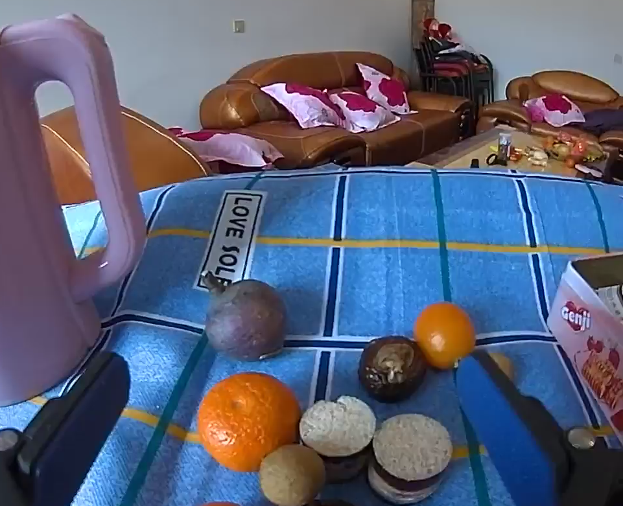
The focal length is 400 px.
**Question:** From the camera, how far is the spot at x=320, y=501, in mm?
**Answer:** 132 mm from the camera.

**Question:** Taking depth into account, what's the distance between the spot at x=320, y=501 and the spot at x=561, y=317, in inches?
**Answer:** That's roughly 7.4 in.

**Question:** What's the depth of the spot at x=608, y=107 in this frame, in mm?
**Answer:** Roughly 2567 mm from the viewpoint.

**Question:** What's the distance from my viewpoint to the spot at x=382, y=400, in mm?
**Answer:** Around 197 mm.

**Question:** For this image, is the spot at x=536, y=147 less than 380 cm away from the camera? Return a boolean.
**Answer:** True

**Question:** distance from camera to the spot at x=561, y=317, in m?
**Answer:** I'd estimate 0.218 m.

